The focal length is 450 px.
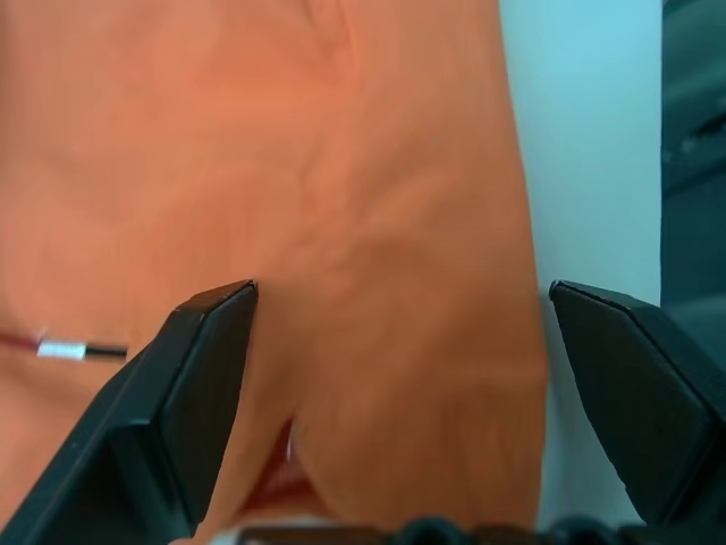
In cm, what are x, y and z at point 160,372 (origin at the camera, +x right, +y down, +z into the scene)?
(-3.0, 1.5, 6.6)

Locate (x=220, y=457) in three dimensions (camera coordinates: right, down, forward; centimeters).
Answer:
(-2.6, 3.3, 8.1)

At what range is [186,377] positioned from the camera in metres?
0.068

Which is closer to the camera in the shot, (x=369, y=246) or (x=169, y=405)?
(x=169, y=405)

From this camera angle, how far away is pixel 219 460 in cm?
8.1

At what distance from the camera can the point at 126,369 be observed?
0.068 metres

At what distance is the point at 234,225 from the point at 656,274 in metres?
0.103

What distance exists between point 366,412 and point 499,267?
0.042m

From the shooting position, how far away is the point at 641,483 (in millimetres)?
71

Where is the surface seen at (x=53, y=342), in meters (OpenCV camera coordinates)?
(-0.078, 0.017, 0.111)

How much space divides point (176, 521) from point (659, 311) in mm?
88

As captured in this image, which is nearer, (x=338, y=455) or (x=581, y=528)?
(x=581, y=528)

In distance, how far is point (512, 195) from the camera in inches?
3.99

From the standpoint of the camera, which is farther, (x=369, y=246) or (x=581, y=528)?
(x=369, y=246)

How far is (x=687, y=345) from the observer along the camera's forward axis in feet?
0.231

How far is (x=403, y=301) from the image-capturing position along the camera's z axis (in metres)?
0.095

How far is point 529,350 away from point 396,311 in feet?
0.099

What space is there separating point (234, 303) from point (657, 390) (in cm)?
7.5

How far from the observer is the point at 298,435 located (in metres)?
0.092

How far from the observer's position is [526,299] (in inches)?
3.89

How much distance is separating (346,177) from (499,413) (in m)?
0.060
